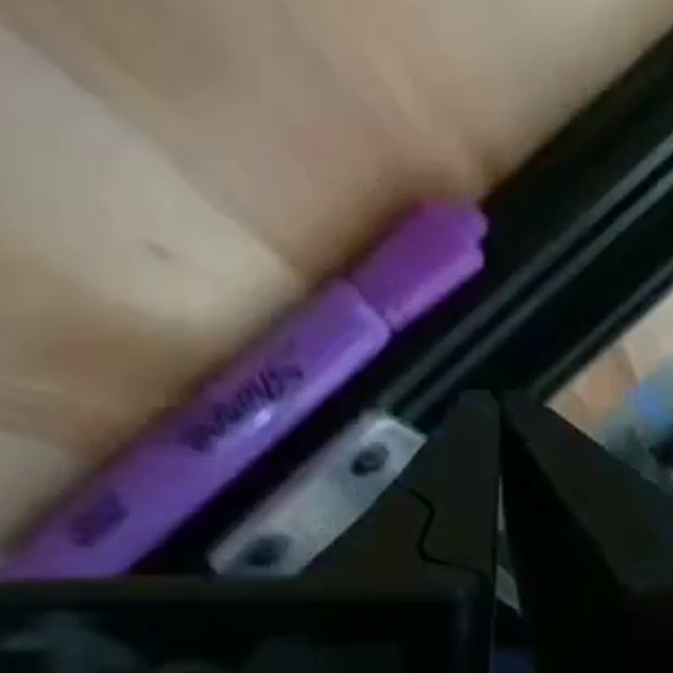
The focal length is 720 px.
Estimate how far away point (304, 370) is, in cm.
13.9
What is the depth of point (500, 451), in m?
0.088
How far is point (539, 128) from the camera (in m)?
0.150
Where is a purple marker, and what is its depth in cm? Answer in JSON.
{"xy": [190, 456], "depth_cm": 13.8}
